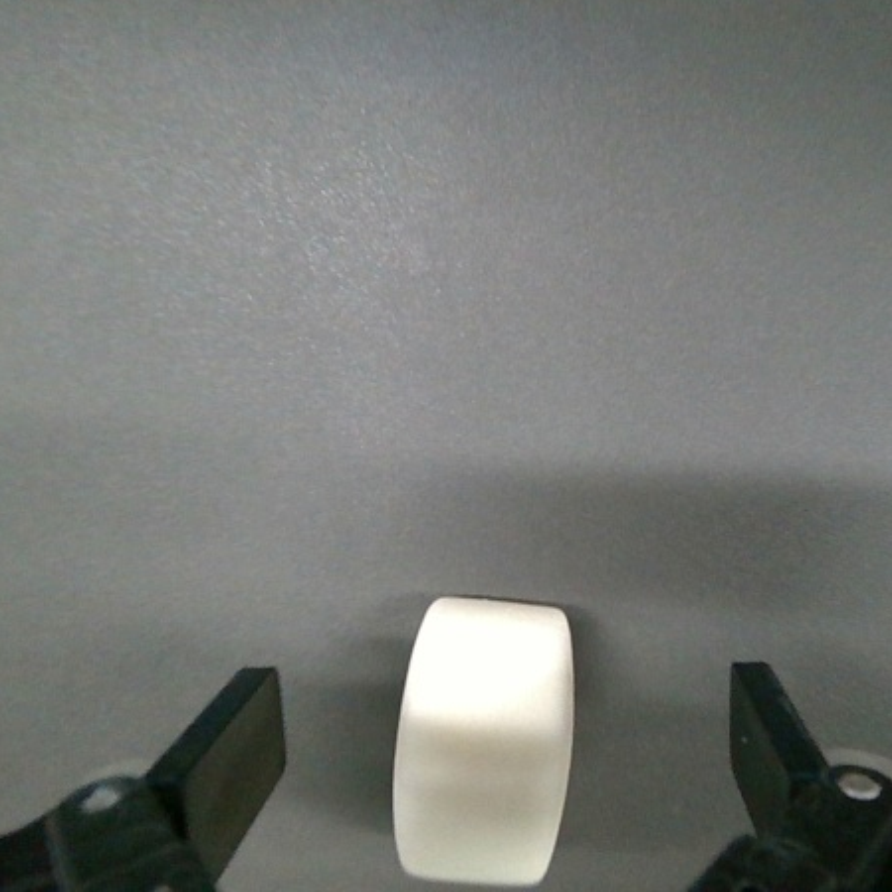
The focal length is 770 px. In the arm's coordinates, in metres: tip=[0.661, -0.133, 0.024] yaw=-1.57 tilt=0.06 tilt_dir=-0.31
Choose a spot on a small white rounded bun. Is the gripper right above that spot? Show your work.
Small white rounded bun: at (486, 762)
Going straight down, the gripper lands at: (509, 711)
Offset right in the image ≈ -0.004 m
Offset up in the image ≈ -0.009 m
Image right, in the arm's axes = (cos(yaw), sin(yaw)) = (cos(-1.57), sin(-1.57)) = (0.001, -1.000)
Image up, in the arm's axes = (-sin(yaw), cos(yaw)) = (1.000, 0.001)
Move = offset right × image right + offset up × image up = -0.004 × (0.001, -1.000) + (-0.009) × (1.000, 0.001) = (-0.009, 0.004) m
Goal = tip + move = (0.661, -0.133) + (-0.009, 0.004) = (0.652, -0.129) m
Length of the move = √((-0.009)² + 0.004²) = 0.010 m
Lined up (within 0.02 m)? 0.010 < 0.02, so yes
